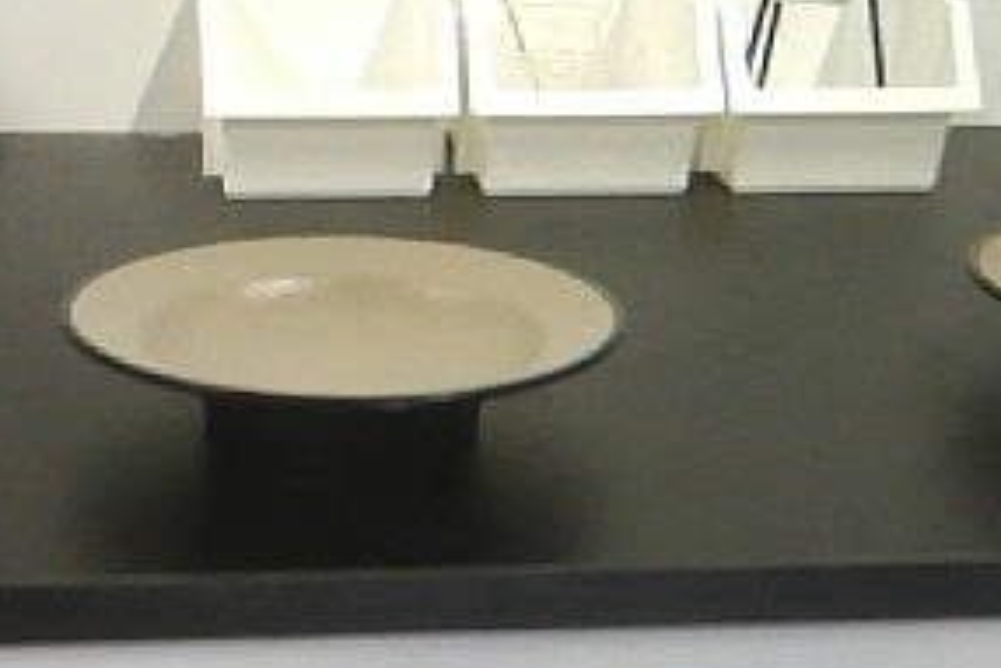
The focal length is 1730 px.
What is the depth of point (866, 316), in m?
0.859
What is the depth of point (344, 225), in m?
1.018
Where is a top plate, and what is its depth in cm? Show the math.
Position in the image: (341, 316)
Endpoints: (71, 306), (613, 330)
Size in the image = √((613 - 71)² + (330 - 306)²) = 543 px
True size ≈ 21.9 cm
Distance from the camera = focal length × true size / size in the image = 1730 × 21.9 / 543 = 69.8 cm
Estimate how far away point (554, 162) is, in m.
1.076
